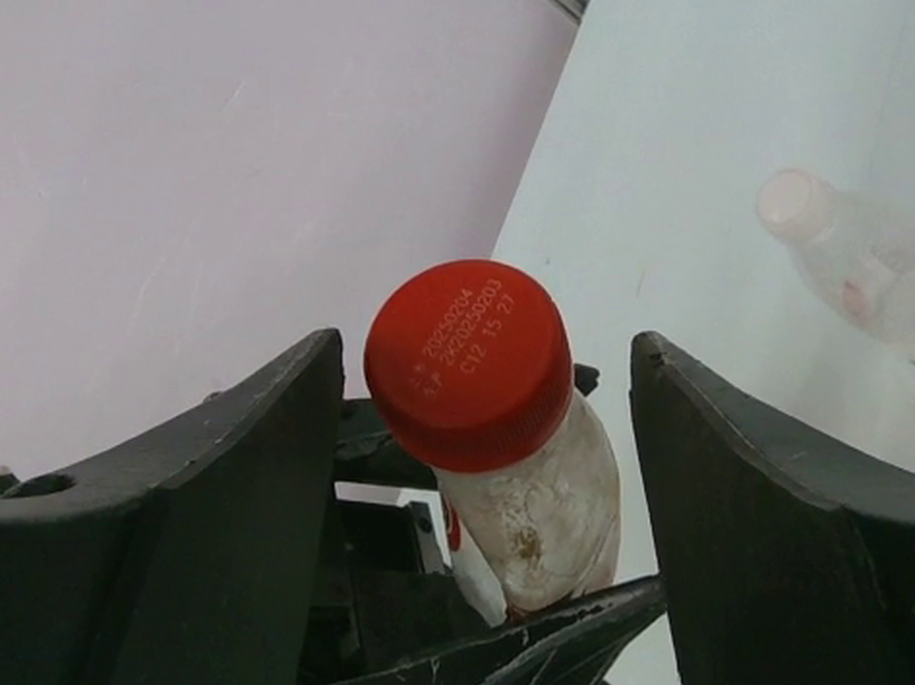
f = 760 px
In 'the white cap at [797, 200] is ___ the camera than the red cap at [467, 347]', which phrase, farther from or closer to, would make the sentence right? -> farther from
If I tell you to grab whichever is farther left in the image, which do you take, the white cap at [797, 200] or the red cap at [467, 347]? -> the red cap
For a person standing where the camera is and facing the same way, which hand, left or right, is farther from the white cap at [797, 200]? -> left
